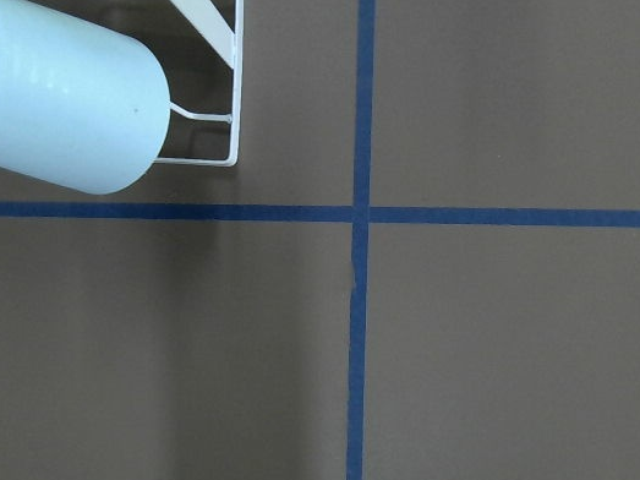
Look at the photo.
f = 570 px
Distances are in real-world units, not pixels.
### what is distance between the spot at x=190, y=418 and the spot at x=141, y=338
about 0.058 metres

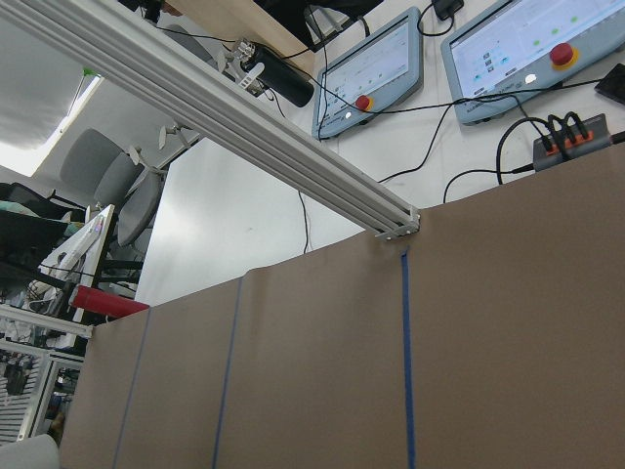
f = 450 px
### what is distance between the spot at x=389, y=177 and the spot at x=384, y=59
about 0.283 metres

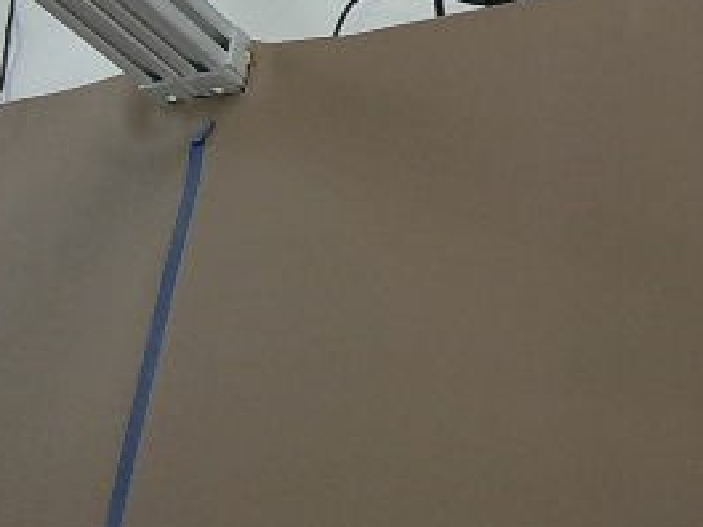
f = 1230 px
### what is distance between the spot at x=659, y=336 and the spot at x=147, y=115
about 0.366 metres

